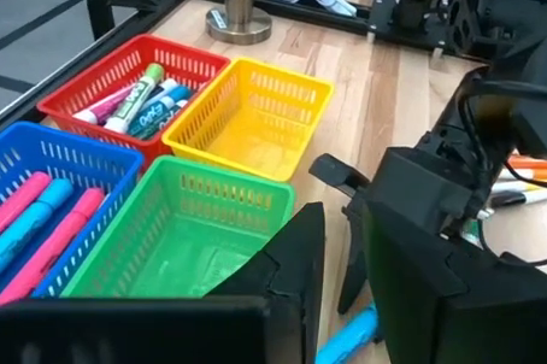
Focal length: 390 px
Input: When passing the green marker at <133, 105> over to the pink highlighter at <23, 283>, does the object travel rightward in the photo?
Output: No
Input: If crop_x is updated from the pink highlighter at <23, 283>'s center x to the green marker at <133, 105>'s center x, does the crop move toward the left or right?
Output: Right
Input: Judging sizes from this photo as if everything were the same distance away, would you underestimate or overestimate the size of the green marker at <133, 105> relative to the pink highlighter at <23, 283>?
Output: Underestimate
